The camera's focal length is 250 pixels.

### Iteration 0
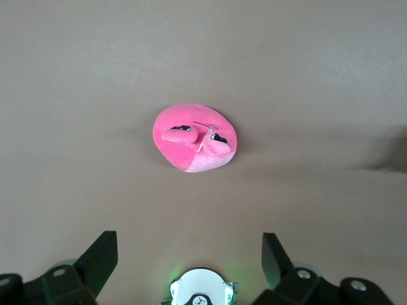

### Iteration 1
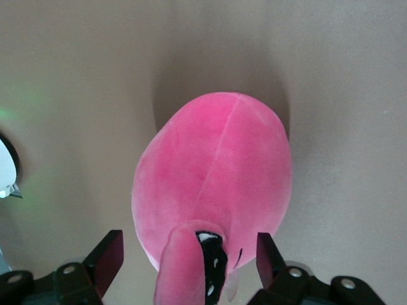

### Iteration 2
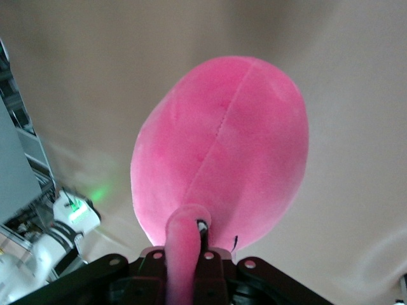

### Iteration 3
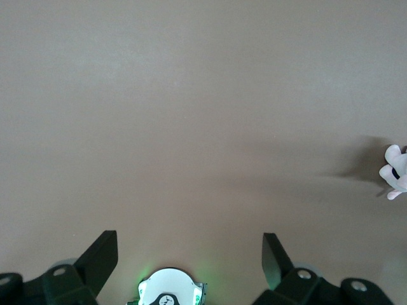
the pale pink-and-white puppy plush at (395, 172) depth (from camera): 0.61 metres
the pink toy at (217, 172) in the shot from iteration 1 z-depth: 0.17 metres
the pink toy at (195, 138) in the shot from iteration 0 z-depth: 0.44 metres
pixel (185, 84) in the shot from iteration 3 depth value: 0.60 metres
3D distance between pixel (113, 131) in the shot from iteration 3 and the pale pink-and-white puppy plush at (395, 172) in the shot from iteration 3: 0.72 metres
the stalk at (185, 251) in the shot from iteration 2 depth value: 0.11 metres
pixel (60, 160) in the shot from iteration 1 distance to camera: 0.40 metres
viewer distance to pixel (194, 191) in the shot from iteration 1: 0.17 metres
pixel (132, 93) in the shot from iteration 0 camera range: 0.60 metres
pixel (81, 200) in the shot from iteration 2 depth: 1.00 metres
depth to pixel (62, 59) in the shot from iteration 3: 0.59 metres
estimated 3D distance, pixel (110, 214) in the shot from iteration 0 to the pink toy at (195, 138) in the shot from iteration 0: 0.41 metres
